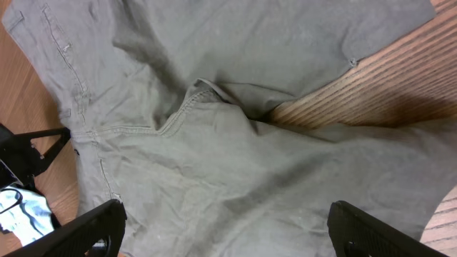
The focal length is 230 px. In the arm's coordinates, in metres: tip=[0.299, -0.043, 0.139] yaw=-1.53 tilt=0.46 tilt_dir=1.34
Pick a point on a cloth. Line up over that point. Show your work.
Cloth: pixel (227, 182)
Spot straight below the gripper: (294, 121)
Gap right in the picture: about -0.067 m
Gap up in the picture: about -0.079 m
Picture right, in the arm's axes = (cos(yaw), sin(yaw)) = (cos(-1.53), sin(-1.53)) = (0.041, -0.999)
Picture up, in the arm's axes = (-sin(yaw), cos(yaw)) = (0.999, 0.041)
Move = gap right * picture right + gap up * picture up = -0.067 * (0.041, -0.999) + (-0.079) * (0.999, 0.041) = (-0.082, 0.064) m
Target = tip + move = (0.299, -0.043) + (-0.082, 0.064) = (0.217, 0.021) m
Length of the move = sqrt((-0.082)^2 + 0.064^2) = 0.104 m
Lined up before the move (within 0.02 m)? 0.104 >= 0.02, so no
